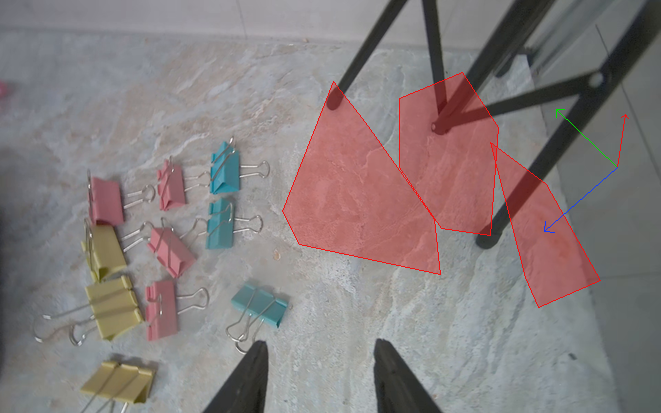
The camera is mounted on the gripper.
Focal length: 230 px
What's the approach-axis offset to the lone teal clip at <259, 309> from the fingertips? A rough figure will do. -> 103 millimetres
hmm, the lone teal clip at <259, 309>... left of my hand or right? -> Left
